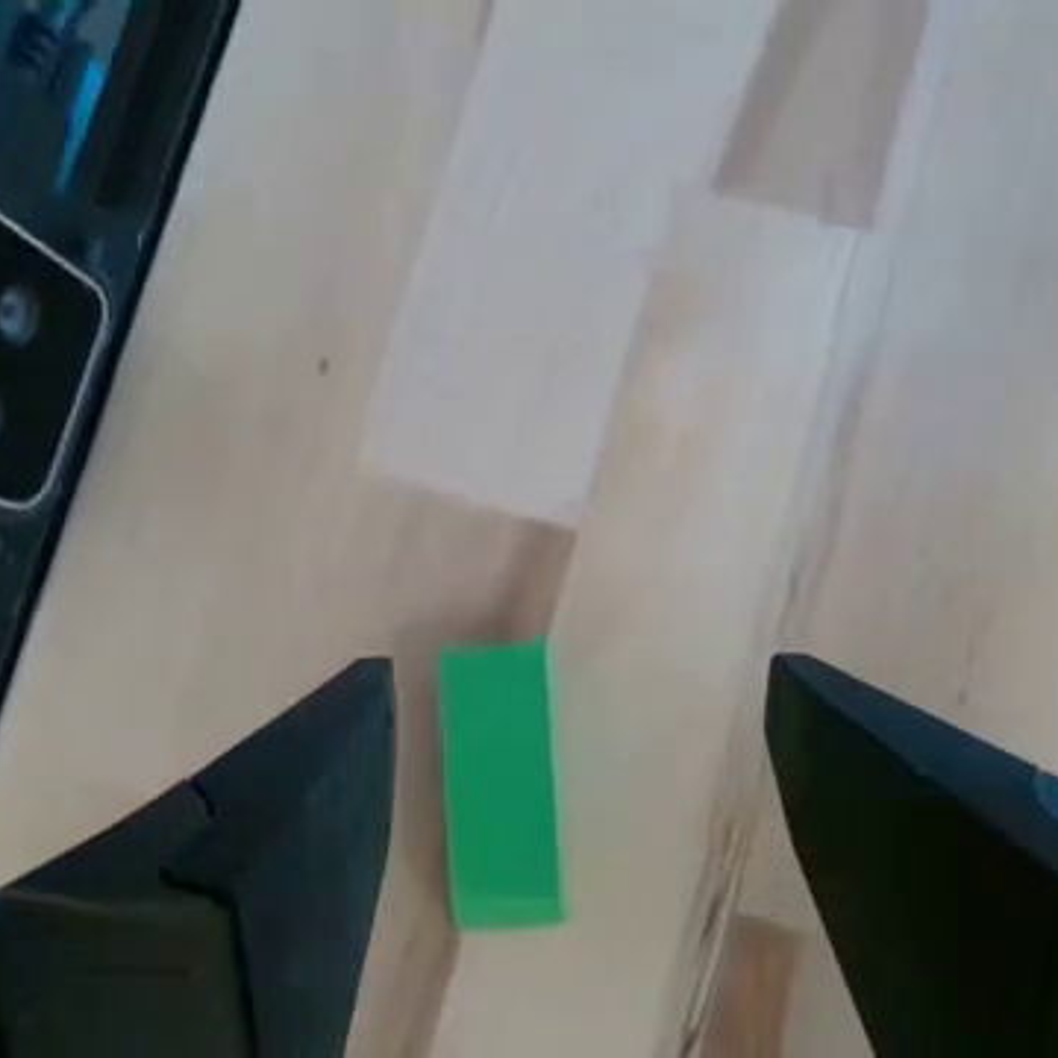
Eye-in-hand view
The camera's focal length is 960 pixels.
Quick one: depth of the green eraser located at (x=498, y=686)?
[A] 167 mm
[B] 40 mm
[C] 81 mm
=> A
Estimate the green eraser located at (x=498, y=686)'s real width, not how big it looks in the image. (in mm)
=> 20 mm.
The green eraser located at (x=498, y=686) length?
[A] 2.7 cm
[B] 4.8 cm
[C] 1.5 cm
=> B
